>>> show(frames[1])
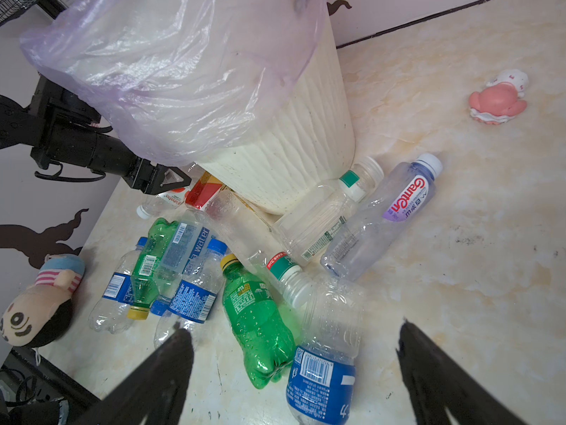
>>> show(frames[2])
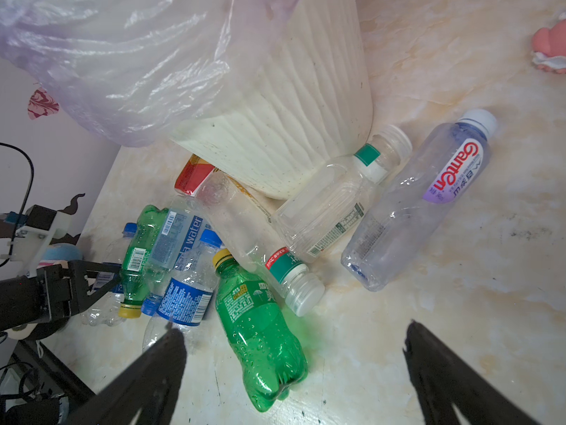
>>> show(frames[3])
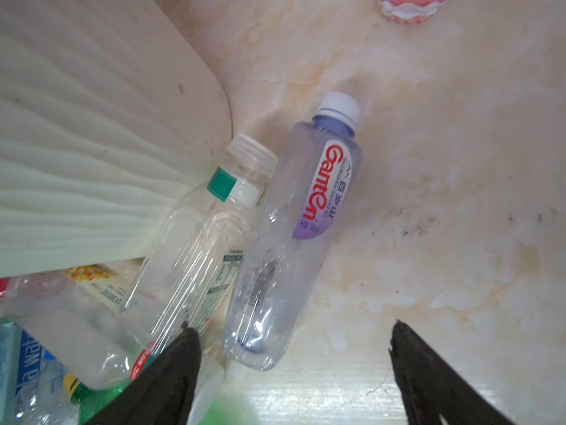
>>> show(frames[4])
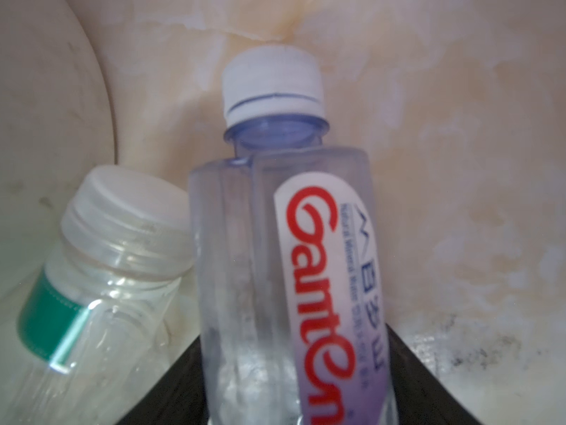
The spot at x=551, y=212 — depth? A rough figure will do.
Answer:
Roughly 86 millimetres
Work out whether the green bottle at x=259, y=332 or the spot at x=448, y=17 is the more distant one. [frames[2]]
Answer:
The spot at x=448, y=17
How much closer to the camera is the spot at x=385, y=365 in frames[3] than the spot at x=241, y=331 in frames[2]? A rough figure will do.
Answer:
71 millimetres
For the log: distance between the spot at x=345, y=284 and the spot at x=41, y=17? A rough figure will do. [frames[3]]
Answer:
Roughly 214 millimetres
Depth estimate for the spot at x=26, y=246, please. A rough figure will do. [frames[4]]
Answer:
Roughly 94 millimetres
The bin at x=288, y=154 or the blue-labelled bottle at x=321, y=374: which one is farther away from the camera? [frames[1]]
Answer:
The bin
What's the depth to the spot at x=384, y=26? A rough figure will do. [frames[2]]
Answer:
Roughly 354 millimetres
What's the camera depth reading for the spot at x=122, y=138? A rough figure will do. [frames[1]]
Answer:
Roughly 252 millimetres
